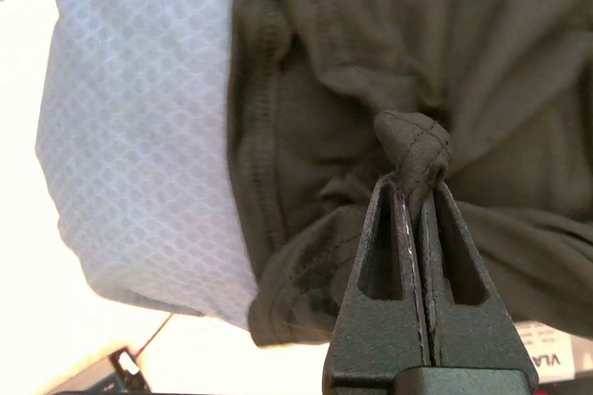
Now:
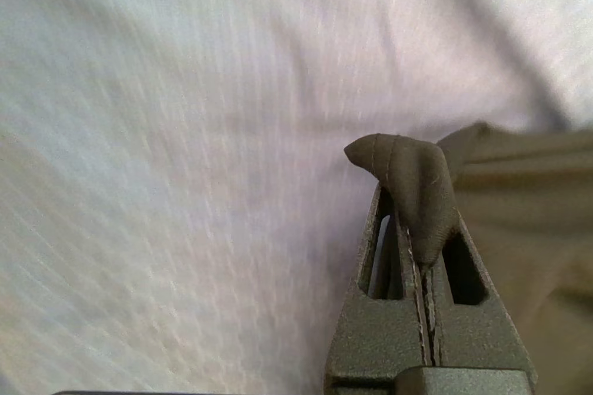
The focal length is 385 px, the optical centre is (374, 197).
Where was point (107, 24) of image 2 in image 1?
out of view
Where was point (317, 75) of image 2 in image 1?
out of view
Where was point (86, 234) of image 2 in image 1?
out of view
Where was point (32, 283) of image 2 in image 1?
out of view
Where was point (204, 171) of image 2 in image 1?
out of view
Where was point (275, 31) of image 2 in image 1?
out of view
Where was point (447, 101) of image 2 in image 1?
out of view
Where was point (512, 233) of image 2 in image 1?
out of view
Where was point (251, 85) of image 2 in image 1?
out of view
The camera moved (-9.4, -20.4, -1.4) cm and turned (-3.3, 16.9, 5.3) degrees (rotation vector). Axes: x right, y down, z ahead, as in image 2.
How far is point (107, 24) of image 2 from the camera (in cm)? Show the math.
Same point in image 1: out of view, so can't triangulate
Estimated depth: about 13.0 cm
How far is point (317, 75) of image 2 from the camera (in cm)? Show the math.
Same point in image 1: out of view, so can't triangulate
Estimated depth: about 14.4 cm
